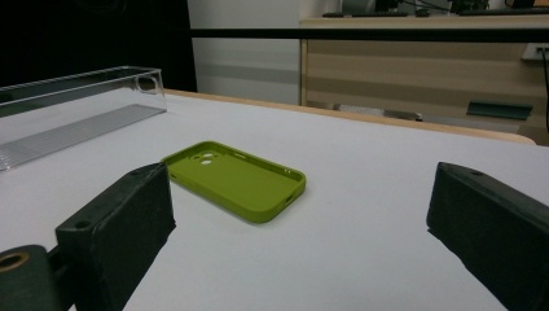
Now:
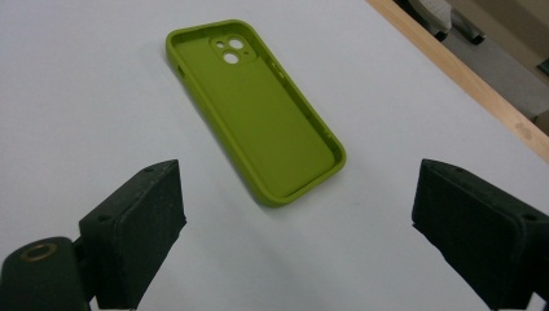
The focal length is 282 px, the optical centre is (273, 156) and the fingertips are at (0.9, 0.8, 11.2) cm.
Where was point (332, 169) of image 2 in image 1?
[297, 185]
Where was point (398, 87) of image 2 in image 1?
[332, 137]
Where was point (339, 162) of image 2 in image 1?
[301, 180]
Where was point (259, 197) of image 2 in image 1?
[248, 217]
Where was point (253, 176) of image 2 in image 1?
[238, 205]
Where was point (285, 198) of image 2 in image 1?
[267, 207]
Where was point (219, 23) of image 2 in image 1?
[192, 146]
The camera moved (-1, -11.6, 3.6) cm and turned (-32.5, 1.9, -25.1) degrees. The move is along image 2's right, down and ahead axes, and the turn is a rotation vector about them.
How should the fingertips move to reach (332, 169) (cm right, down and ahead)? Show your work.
In image 1: (297, 185)
Lens distortion: small
Without the rotation = (297, 185) rotated by (32.5, -1.9, 25.1) degrees = (311, 27)
Shift in y = 27 - 169 = -142 px
Pixels from centre = 27 - 156 = -129 px
Depth = (focal length * move down - pixels from centre * move ahead) / shift = (282 * (-11.6) - (-129) * 3.6) / (-142) = (-3271.2 - (-464.4)) / (-142) = -2806.8 / (-142) = 19.8 cm
Right of the camera = (x - centre x) * depth / focal length = (332 - 273) * 19.8 / 282 = 4.1 cm
Down from the camera = (y - centre y) * depth / focal length = (169 - 156) * 19.8 / 282 = 0.9 cm
Offset = (right, down, depth) - fingertips = (4.1, 0.9, 19.8) - (0.9, 0.8, 11.2) = (3.2, 0.1, 8.6) cm
Between the fingers? no
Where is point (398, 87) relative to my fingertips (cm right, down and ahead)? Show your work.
In image 1: (332, 137)
Lens distortion: small
Without the rotation = (332, 137) rotated by (32.5, -1.9, 25.1) degrees = (376, -10)
Shift in y = -10 - 87 = -97 px
Pixels from centre = -10 - 156 = -166 px
Depth = (focal length * move down - pixels from centre * move ahead) / shift = (282 * (-11.6) - (-166) * 3.6) / (-97) = (-3271.2 - (-597.6)) / (-97) = -2673.6 / (-97) = 27.6 cm
Right of the camera = (x - centre x) * depth / focal length = (398 - 273) * 27.6 / 282 = 12.2 cm
Down from the camera = (y - centre y) * depth / focal length = (87 - 156) * 27.6 / 282 = -6.8 cm
Offset = (right, down, depth) - fingertips = (12.2, -6.8, 27.6) - (0.9, 0.8, 11.2) = (11.3, -7.6, 16.4) cm
Between the fingers? no
